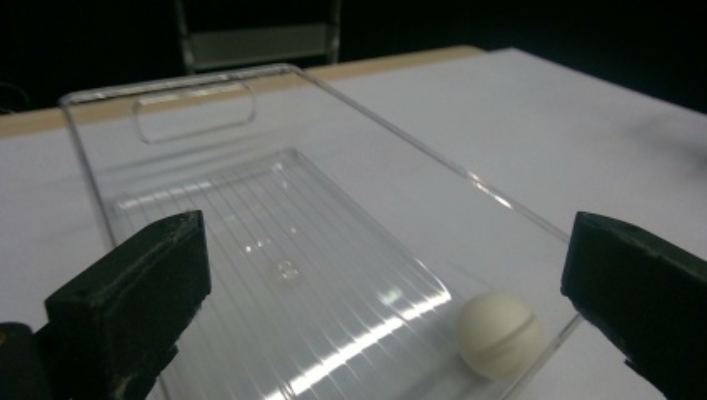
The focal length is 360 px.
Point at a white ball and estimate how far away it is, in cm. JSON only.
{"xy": [499, 329], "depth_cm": 16.4}
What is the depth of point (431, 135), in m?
0.394
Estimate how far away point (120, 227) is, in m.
0.246
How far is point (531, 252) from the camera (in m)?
0.198
